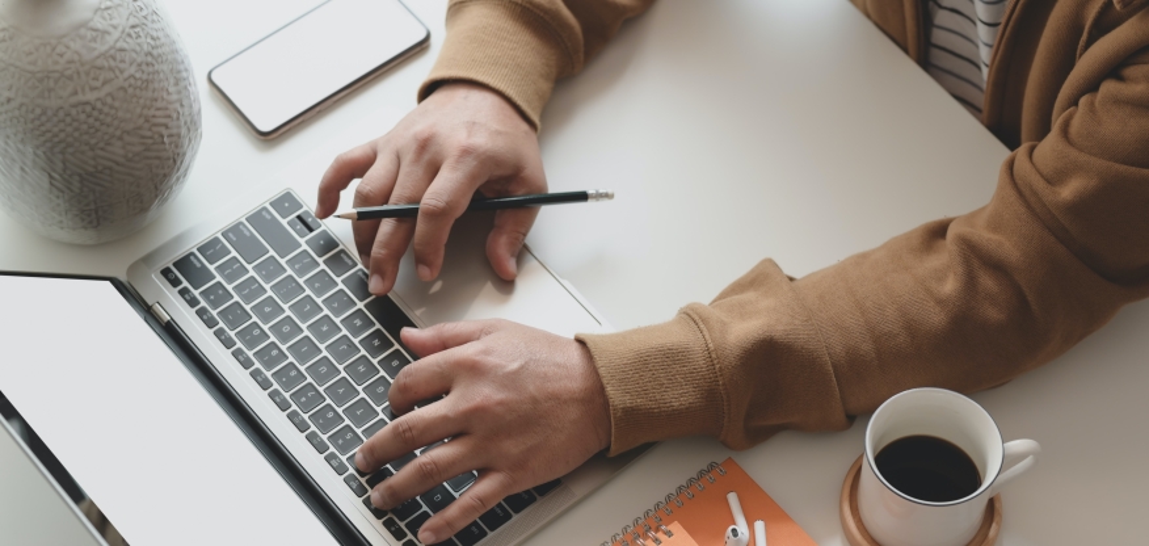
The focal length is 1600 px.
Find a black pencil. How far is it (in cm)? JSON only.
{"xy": [484, 205], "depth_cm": 103.6}
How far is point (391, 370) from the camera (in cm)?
98.0
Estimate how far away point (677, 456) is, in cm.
97.2
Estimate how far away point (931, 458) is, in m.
0.902
